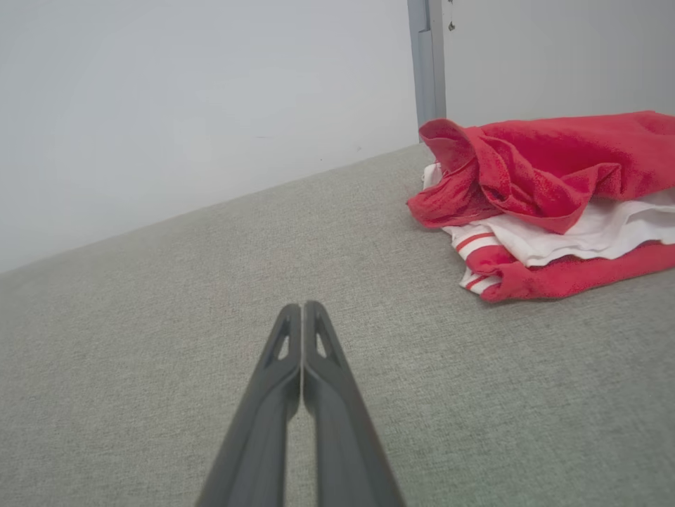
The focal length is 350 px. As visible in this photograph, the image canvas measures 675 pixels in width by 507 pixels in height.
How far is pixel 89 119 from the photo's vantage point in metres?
0.502

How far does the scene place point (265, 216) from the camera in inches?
14.10

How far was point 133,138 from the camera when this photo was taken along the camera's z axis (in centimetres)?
53.3

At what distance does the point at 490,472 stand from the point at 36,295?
442 mm

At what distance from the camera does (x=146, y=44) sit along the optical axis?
466mm

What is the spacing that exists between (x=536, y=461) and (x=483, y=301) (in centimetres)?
8.7

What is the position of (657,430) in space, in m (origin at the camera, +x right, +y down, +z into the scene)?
(0.130, 0.072, 0.151)

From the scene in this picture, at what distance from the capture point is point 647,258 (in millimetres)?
209

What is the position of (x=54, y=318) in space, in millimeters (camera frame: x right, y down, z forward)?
(-264, 62, 294)

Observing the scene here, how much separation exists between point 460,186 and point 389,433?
6.64 inches

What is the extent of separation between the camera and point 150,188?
0.580 metres

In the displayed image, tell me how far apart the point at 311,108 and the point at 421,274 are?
1.387 ft

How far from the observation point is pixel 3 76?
44.0 centimetres

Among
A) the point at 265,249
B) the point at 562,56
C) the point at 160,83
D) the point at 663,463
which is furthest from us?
the point at 562,56

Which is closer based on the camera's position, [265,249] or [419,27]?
[265,249]

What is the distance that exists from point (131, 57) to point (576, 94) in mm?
789

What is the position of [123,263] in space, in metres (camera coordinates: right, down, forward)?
(-0.227, 0.011, 0.345)

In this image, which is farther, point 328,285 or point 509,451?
point 328,285

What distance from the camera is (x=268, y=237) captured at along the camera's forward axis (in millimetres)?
320

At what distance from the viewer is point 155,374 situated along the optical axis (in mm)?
219

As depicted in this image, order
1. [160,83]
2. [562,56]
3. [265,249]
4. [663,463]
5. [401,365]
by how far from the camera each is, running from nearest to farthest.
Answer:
[663,463] → [401,365] → [265,249] → [160,83] → [562,56]

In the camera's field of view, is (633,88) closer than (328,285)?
No

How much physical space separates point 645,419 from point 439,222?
0.516 feet
